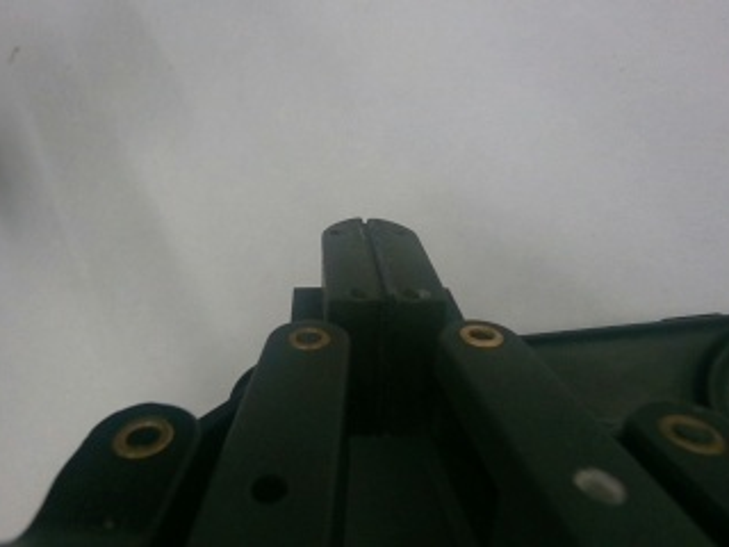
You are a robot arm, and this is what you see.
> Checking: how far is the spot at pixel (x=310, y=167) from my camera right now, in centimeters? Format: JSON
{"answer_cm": 14.7}
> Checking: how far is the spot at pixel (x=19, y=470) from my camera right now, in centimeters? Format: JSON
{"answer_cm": 14.3}
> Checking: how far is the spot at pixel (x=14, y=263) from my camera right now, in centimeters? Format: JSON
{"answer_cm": 16.9}
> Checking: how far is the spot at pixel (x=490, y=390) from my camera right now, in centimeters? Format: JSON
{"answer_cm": 6.4}
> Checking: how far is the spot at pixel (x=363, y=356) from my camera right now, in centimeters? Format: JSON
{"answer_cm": 8.1}
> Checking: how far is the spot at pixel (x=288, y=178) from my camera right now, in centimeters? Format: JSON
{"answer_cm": 14.8}
